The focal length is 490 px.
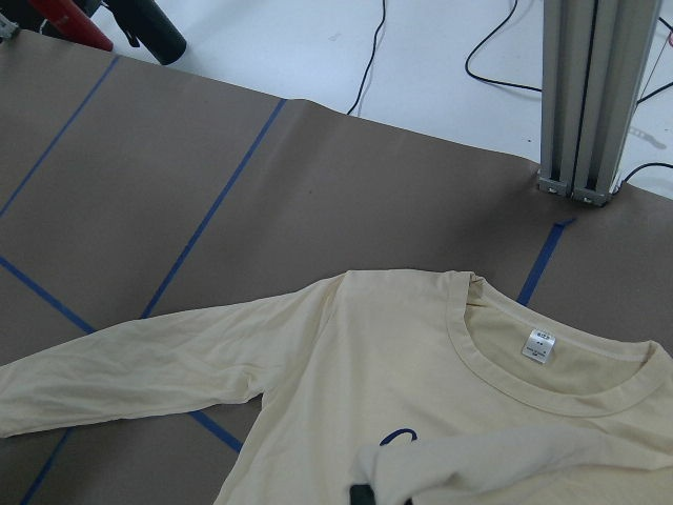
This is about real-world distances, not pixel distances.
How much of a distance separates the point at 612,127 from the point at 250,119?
0.470 m

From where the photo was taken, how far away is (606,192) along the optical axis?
44.4cm

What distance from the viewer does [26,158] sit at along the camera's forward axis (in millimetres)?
851

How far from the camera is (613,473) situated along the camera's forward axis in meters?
0.380

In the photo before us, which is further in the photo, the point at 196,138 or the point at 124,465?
the point at 196,138

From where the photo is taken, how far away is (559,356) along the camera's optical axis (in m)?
0.429

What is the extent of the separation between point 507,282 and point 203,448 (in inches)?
14.04

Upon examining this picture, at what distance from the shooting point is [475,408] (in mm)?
434

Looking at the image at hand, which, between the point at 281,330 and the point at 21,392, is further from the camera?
the point at 21,392

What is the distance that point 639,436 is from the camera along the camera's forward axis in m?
0.385

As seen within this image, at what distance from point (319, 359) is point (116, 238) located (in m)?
0.370

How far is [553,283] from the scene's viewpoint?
1.495 ft

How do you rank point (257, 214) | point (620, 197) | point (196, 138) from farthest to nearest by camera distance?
point (196, 138), point (257, 214), point (620, 197)

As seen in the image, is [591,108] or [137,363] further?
[137,363]

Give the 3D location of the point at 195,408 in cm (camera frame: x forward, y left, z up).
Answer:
(53.5, 15.7, -17.4)

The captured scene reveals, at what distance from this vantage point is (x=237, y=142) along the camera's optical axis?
0.679 metres

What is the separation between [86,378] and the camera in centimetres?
59.9

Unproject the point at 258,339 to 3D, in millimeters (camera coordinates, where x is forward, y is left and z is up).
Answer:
(541, 89, -98)

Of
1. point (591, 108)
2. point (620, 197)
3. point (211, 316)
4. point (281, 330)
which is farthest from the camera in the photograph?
point (211, 316)

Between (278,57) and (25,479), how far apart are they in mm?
740

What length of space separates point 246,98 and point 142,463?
1.624ft

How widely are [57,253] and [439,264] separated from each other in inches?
22.26

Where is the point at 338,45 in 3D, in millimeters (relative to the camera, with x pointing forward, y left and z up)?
(834, 0, 352)
